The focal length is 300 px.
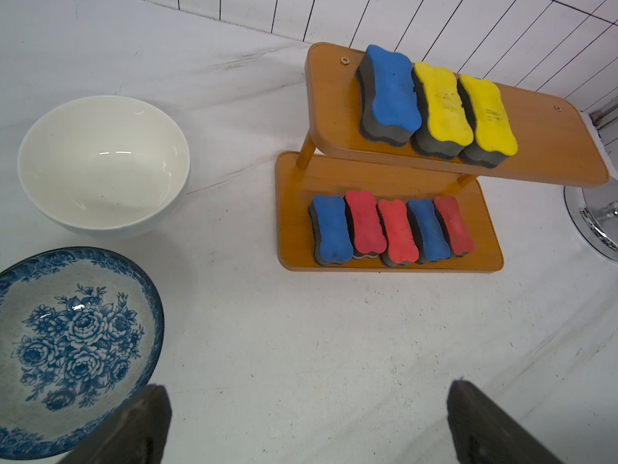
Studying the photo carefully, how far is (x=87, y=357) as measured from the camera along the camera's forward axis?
8.80 inches

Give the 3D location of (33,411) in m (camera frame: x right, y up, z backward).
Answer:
(-0.183, -0.111, -0.193)

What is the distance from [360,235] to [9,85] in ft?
1.252

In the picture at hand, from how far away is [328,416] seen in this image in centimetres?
27.0

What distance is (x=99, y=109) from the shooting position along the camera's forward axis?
0.814 ft

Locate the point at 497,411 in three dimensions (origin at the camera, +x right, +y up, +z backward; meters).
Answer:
(0.048, -0.043, -0.078)

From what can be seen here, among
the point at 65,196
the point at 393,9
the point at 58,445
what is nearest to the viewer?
the point at 58,445

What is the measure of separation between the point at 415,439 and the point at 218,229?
267 mm

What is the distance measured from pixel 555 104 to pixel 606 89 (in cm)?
48.4

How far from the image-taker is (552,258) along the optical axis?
0.432m

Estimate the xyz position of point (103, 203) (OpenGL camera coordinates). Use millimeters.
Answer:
(-191, 25, -269)

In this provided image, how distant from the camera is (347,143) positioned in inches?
8.03

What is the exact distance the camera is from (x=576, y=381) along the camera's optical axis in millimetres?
367

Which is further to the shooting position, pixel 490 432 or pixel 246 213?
pixel 246 213

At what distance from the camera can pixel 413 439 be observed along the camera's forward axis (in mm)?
286

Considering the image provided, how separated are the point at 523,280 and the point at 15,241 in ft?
1.812

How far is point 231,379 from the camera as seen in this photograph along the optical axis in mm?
256

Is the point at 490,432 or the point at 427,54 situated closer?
the point at 490,432

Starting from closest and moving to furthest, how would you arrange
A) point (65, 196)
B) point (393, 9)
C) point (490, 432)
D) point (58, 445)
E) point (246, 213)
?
point (490, 432) < point (58, 445) < point (65, 196) < point (246, 213) < point (393, 9)

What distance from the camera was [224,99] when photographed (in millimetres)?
361

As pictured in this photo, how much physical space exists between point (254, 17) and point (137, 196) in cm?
31.0

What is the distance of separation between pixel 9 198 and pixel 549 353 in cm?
58.9

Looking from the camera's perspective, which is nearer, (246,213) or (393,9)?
(246,213)
